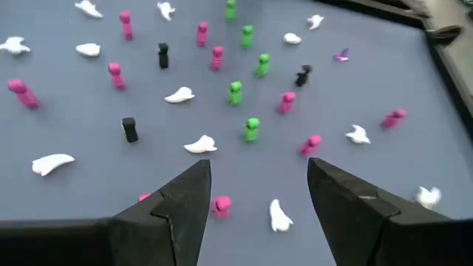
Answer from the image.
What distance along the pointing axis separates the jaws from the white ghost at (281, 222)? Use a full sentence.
The axial distance from the jaws to the white ghost at (281, 222) is 8.9 centimeters.
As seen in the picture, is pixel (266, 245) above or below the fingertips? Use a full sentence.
Pixel (266, 245) appears below the fingertips in the picture.
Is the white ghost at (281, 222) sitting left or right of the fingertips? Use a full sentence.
Aligning the TCP with the white ghost at (281, 222) requires a shift to the right.
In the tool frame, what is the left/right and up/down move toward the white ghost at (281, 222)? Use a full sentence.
Aligning the claw with the white ghost at (281, 222) in the tool frame takes 3.4 centimeters to the right and 10.5 centimeters down.
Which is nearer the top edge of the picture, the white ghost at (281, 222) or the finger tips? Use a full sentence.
The finger tips are closer to the top edge than the white ghost at (281, 222).
